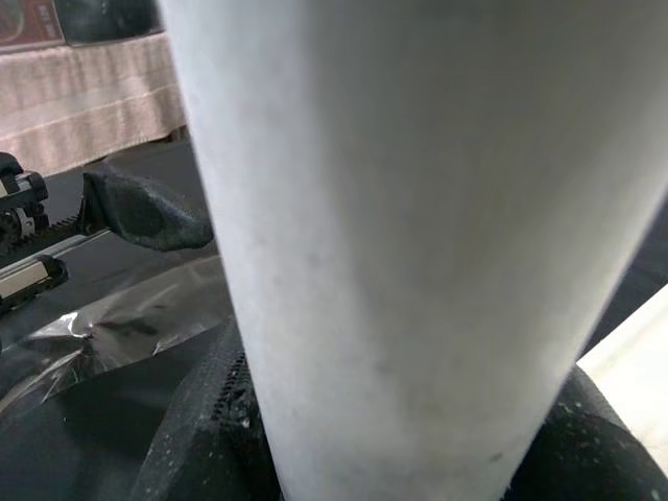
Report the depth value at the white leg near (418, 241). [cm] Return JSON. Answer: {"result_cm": 4.1}
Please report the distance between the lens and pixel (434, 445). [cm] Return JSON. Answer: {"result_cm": 5.6}
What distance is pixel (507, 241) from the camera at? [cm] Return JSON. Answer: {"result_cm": 4.1}
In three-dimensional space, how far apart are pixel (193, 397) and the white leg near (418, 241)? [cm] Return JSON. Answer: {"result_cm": 4.4}
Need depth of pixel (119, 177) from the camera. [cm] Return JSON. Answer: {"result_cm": 18.8}
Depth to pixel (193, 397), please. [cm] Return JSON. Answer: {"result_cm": 6.4}
